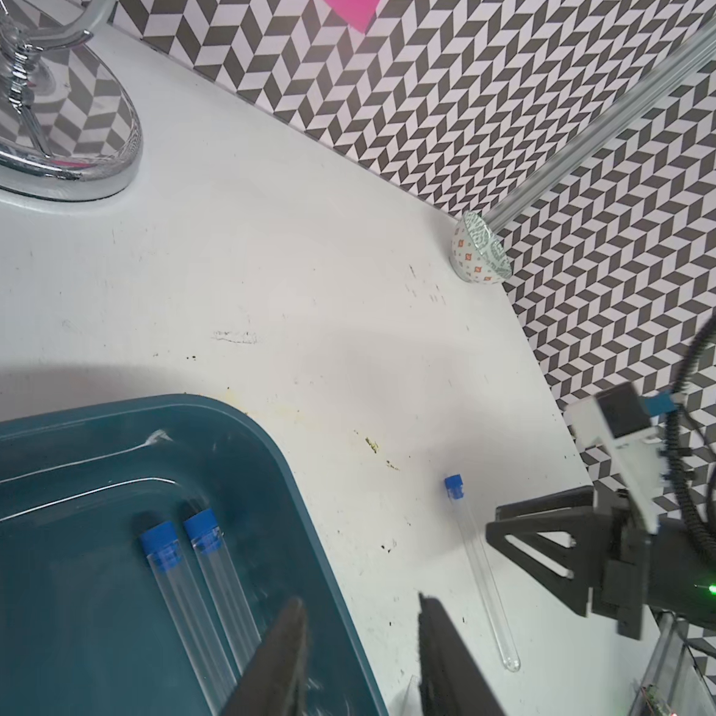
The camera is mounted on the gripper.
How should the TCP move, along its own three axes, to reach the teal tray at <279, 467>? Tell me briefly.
Shift 2.9 cm left, 5.0 cm down and 10.5 cm forward.
